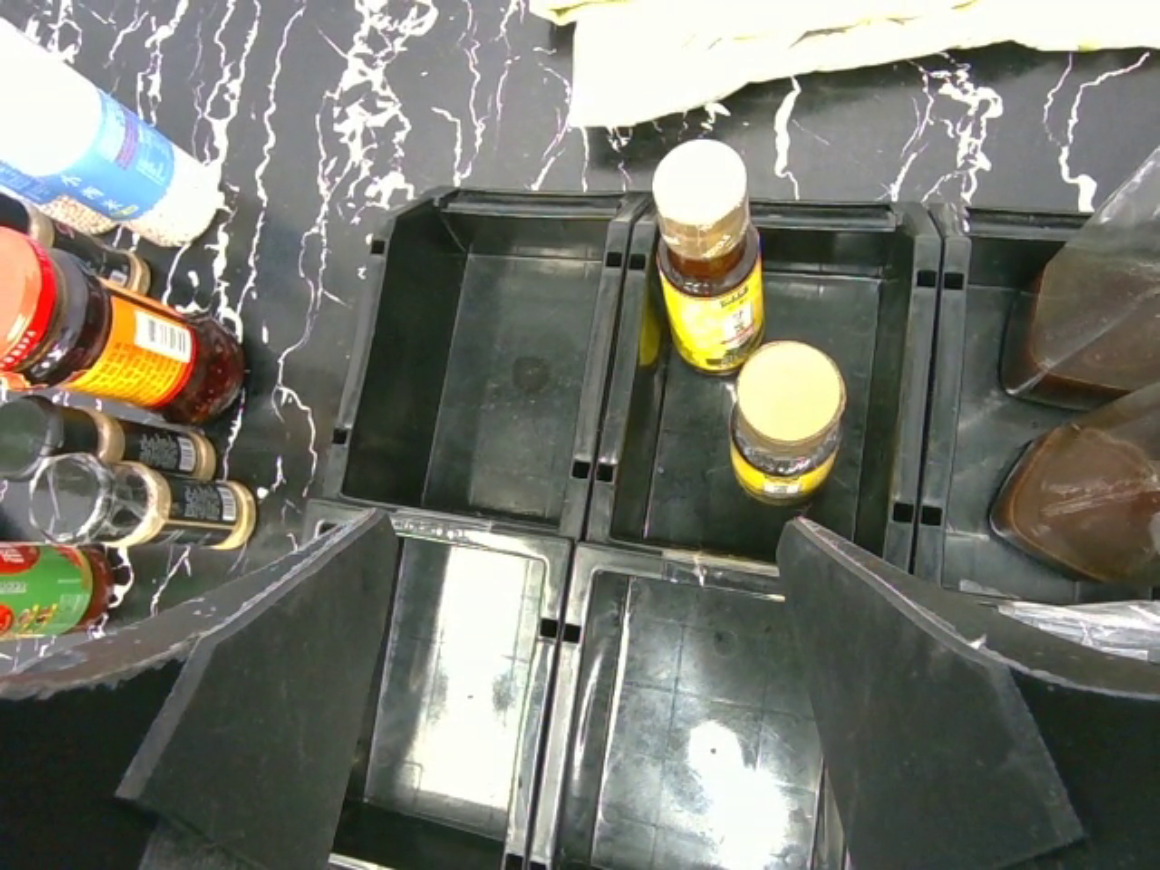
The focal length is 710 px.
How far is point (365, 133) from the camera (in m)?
0.432
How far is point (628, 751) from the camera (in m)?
0.333
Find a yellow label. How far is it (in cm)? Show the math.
Location: (715, 327)
Edge pixels: (673, 326), (762, 311)
Span in pixels = √((762 − 673)² + (326 − 311)²) = 90 px
True span ≈ 3.7 cm
Distance from the camera = focal length × true span ÷ span in pixels = 710 × 3.7 ÷ 90 = 29.2 cm
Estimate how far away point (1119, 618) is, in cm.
23.0
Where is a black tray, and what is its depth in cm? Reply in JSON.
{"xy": [997, 252], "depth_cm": 30.6}
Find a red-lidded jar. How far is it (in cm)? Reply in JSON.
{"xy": [78, 334], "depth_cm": 31.3}
